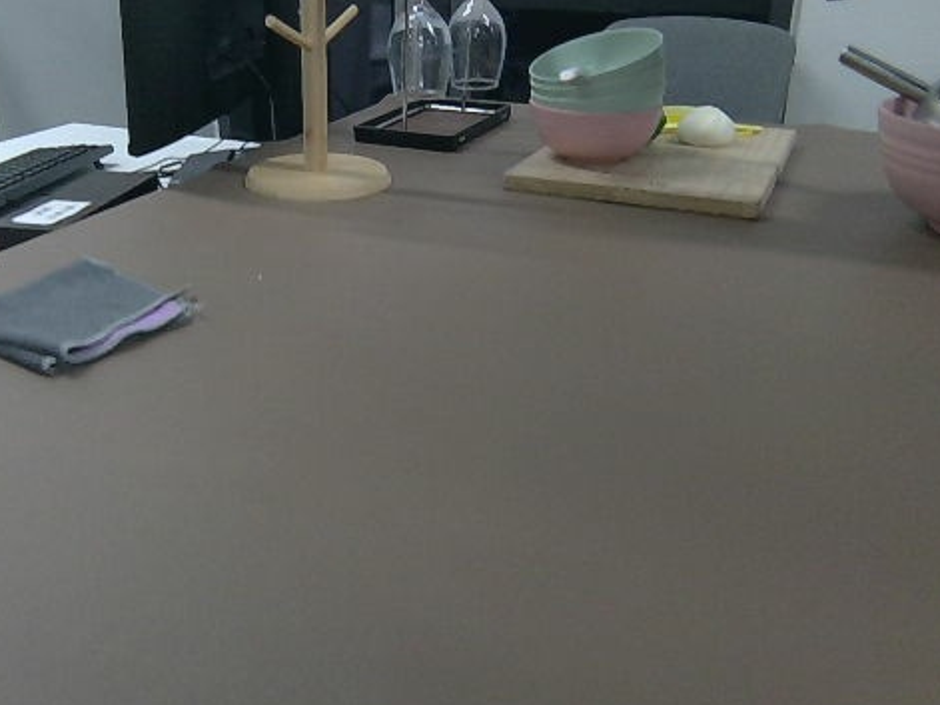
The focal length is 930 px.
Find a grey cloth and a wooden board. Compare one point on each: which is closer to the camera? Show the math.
Grey cloth: at (72, 314), depth ≈ 69.0 cm
Wooden board: at (725, 182), depth ≈ 98.2 cm
Depths: 69.0 < 98.2
Closer to the camera: grey cloth
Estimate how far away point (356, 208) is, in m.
0.98
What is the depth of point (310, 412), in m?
0.58
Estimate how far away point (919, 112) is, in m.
0.86
